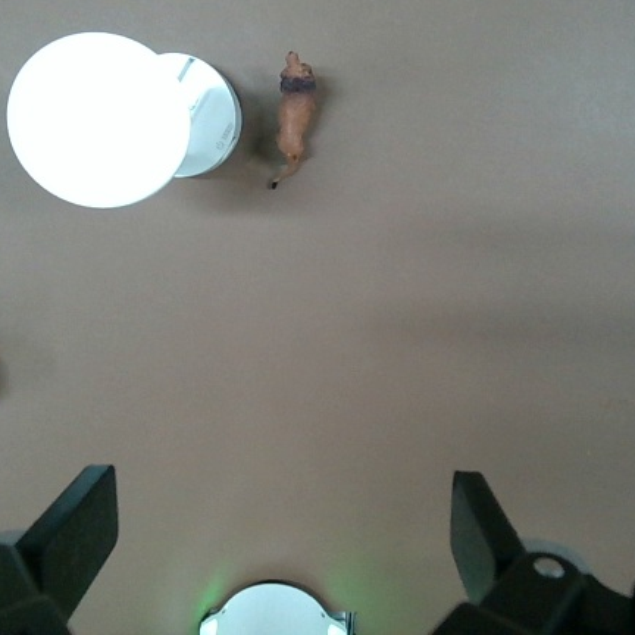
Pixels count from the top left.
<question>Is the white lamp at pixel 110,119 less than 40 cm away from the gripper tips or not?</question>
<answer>Yes.</answer>
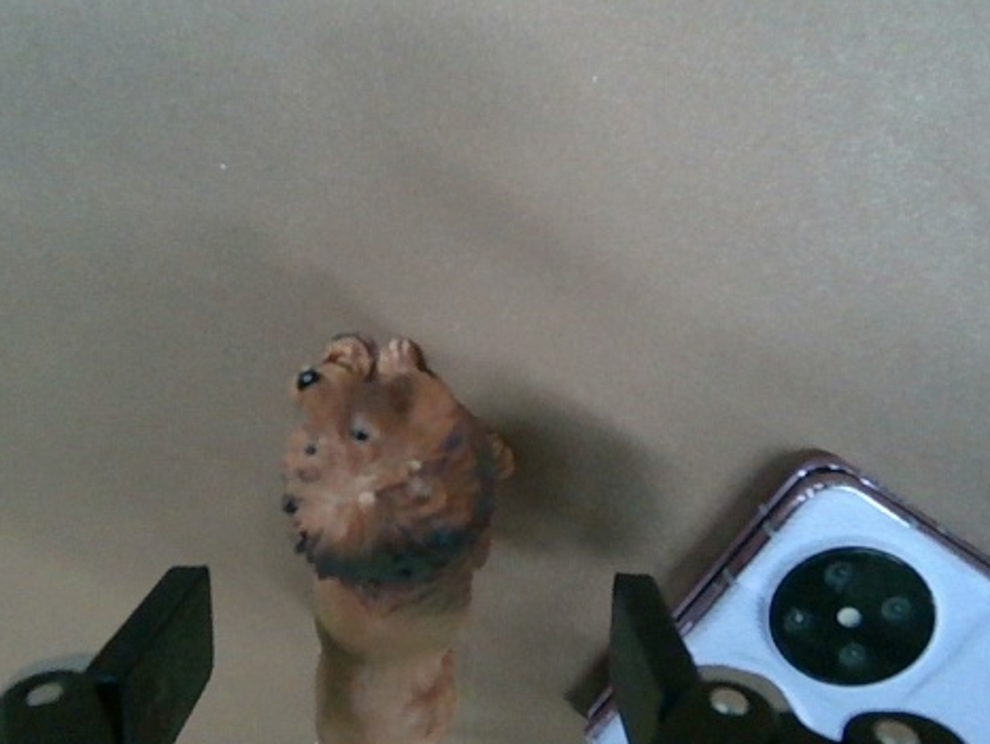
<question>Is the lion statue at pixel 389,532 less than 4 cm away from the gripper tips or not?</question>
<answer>No.</answer>
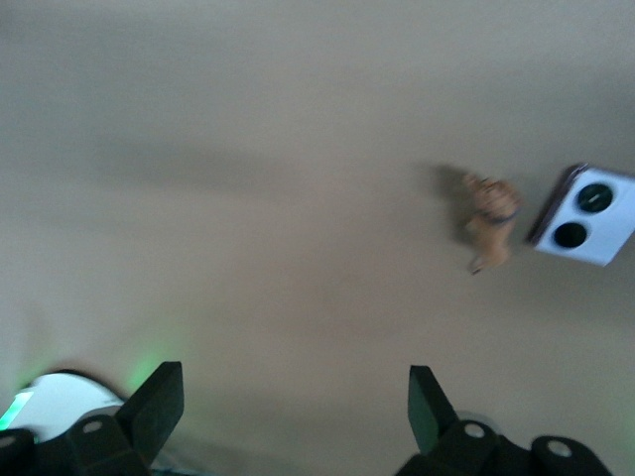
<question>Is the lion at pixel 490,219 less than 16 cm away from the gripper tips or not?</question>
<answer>No.</answer>
